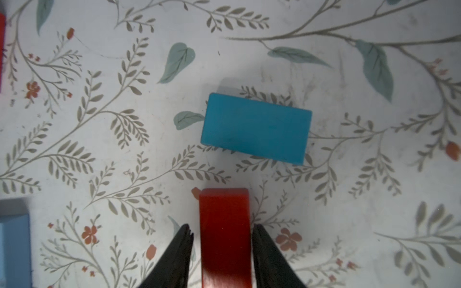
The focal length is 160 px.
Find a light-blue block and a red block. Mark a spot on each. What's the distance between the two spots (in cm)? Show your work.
Light-blue block: at (263, 129), depth ≈ 9.2 cm
Red block: at (224, 204), depth ≈ 9.0 cm
Offset in the image plane ≈ 4.5 cm
Depth offset = 9.2 - 9.0 = 0.2 cm
Total distance = √(offset in the image plane² + depth offset²) = √(4.5² + 0.2²) = 4.5 cm
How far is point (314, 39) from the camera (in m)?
0.105
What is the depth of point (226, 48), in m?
0.111
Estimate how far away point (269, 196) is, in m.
0.105
